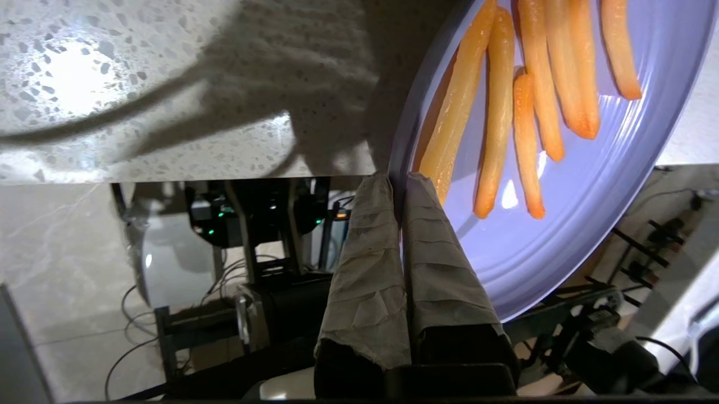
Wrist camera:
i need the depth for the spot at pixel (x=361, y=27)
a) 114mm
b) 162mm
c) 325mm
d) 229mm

b

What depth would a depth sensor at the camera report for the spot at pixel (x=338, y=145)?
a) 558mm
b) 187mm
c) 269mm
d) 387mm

b

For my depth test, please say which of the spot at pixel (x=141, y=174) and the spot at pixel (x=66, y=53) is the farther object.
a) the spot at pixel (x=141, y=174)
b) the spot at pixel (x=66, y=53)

a

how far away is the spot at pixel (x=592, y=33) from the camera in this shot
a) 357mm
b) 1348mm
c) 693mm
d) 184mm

d

